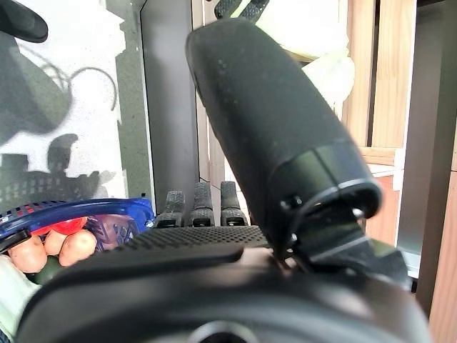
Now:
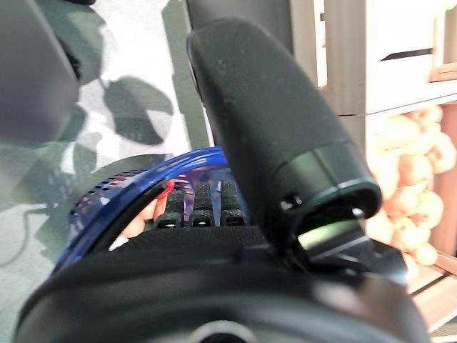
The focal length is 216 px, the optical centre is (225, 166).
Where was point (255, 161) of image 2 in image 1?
on the gripper
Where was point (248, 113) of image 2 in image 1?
on the gripper
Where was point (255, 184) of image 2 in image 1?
on the gripper
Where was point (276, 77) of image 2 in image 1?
on the gripper
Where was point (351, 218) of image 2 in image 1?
on the gripper
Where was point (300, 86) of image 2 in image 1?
on the gripper
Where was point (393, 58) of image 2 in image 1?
hidden
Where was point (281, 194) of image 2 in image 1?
on the gripper
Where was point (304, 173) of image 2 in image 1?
moved
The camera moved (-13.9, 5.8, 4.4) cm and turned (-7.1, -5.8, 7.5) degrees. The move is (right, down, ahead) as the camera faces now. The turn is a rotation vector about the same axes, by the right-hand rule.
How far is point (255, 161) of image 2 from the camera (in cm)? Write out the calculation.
Same point in image 1: it moves with the camera, so can't triangulate
Estimated depth ~ 6.0 cm
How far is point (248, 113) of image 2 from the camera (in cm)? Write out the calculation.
Same point in image 1: it moves with the camera, so can't triangulate
Estimated depth ~ 6.3 cm
